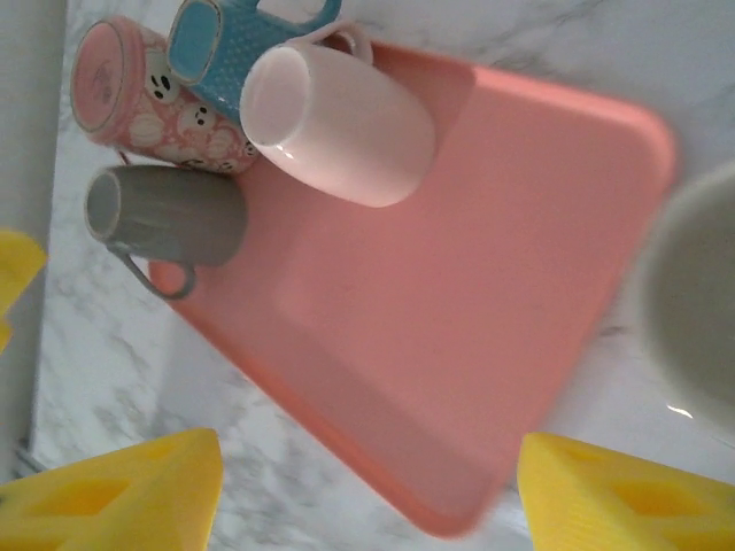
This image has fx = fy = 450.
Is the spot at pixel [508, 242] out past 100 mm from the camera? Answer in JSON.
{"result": true}
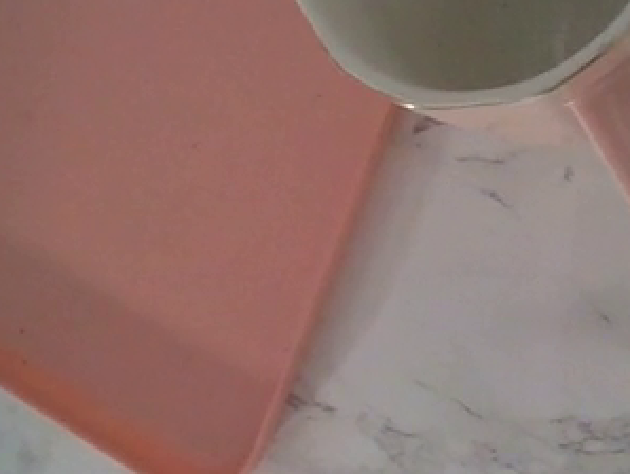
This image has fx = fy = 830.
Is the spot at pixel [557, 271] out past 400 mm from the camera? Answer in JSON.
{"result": false}
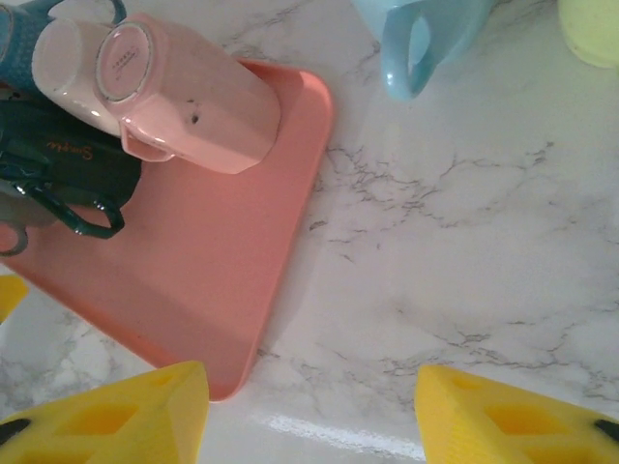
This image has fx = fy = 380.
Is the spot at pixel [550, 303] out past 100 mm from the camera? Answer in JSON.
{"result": true}
